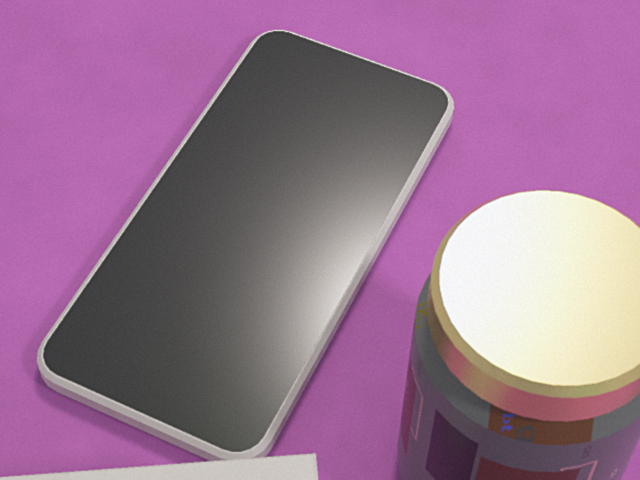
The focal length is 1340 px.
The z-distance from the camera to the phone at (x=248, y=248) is 0.417 m.
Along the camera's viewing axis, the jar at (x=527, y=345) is 0.298 m out.
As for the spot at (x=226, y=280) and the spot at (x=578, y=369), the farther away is the spot at (x=226, y=280).
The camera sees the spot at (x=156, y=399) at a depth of 0.386 m.
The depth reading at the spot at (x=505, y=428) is 0.307 m.
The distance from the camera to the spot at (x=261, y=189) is 0.430 m.
